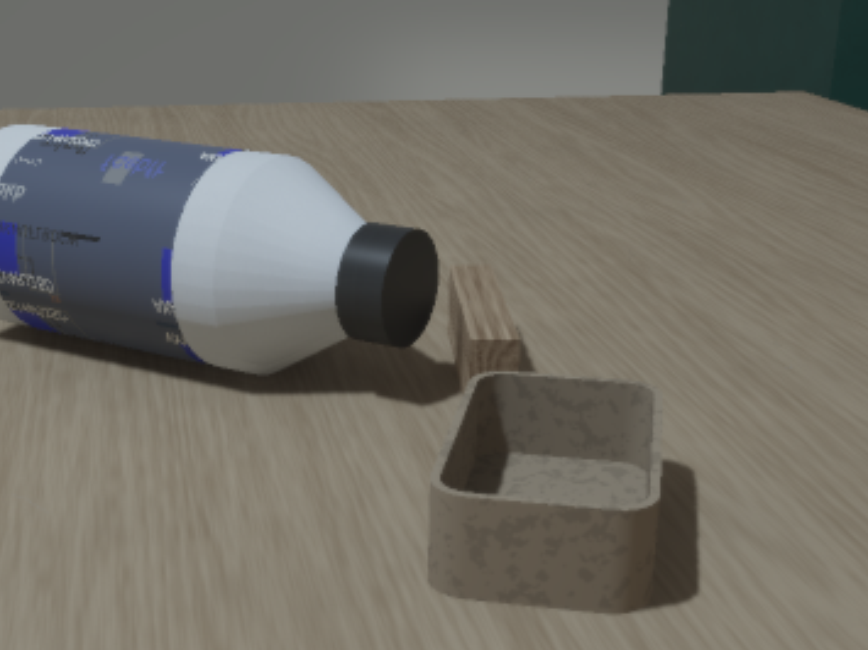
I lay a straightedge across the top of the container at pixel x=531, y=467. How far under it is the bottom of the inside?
About 1.9 centimetres.

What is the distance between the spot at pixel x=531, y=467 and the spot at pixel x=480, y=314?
About 5.9 centimetres.

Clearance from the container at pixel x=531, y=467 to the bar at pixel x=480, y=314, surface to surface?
About 2.4 centimetres.

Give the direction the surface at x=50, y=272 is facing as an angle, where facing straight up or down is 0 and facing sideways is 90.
About 85°.

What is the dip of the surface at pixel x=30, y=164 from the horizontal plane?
About 37°.

